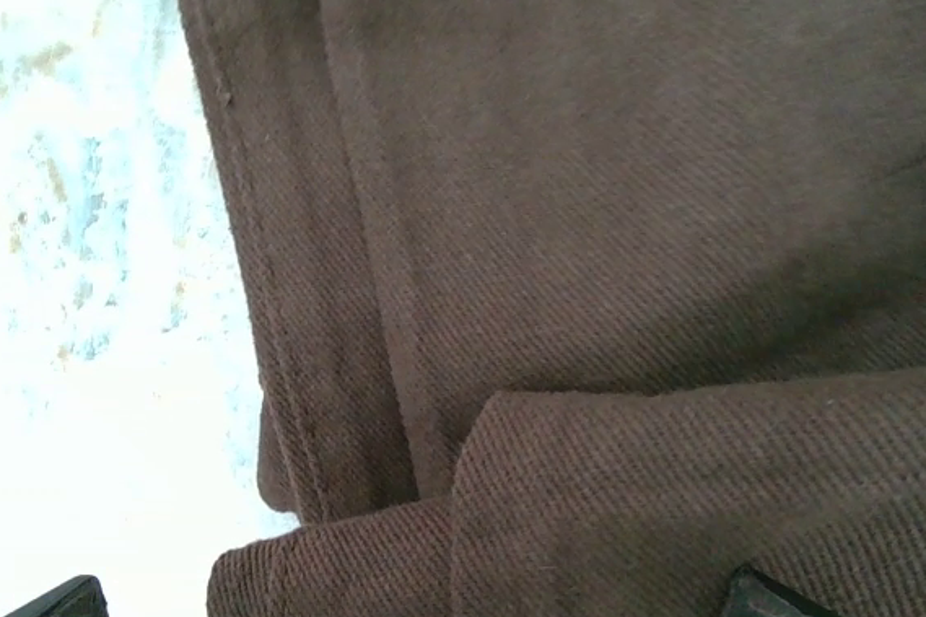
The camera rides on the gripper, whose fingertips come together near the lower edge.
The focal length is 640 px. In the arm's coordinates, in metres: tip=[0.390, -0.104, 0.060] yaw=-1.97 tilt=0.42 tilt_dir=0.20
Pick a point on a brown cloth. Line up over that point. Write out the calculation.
Brown cloth: pixel (627, 214)
Where the gripper would land: (413, 609)
Offset right in the picture ≈ 0.031 m
Offset up in the picture ≈ 0.061 m
Picture right, in the arm's axes = (cos(yaw), sin(yaw)) = (cos(-1.97), sin(-1.97)) = (-0.389, -0.921)
Picture up, in the arm's axes = (-sin(yaw), cos(yaw)) = (0.921, -0.389)
Move = offset right × picture right + offset up × picture up = 0.031 × (-0.389, -0.921) + 0.061 × (0.921, -0.389) = (0.044, -0.052) m
Goal = tip + move = (0.390, -0.104) + (0.044, -0.052) = (0.434, -0.156) m
Distance to move = √(0.044² + (-0.052)²) = 0.068 m
Lined up already (within 0.02 m)? 0.068 ≥ 0.02, so no
